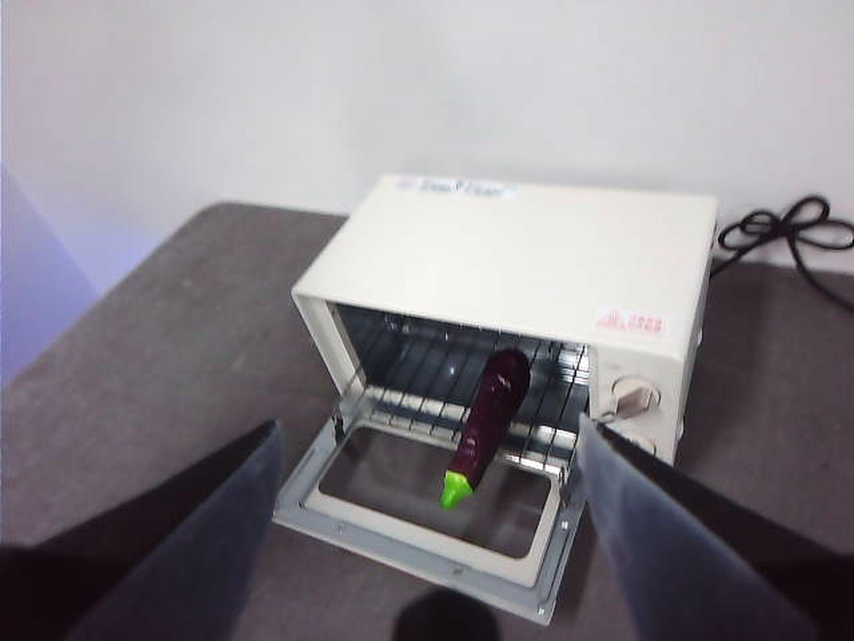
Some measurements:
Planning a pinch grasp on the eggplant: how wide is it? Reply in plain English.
About 36 mm across.

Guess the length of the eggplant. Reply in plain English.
around 148 mm

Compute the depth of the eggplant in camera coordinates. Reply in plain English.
The camera is 558 mm from the eggplant.

